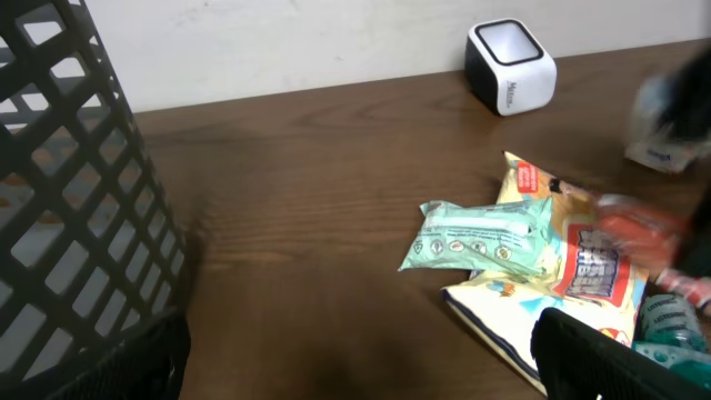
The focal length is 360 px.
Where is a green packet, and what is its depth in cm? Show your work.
Pixel: (490, 238)
Edges: (419, 232), (548, 237)
Span in the image = sqrt((548 - 419)^2 + (237 - 232)^2) = 129 px
Actual span: about 10.0 cm
Distance from the camera = focal length * actual span / span in the image = 360 * 10.0 / 129 = 27.9 cm
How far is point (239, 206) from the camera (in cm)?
40.9
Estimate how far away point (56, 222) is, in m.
0.175
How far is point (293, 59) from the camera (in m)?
0.565
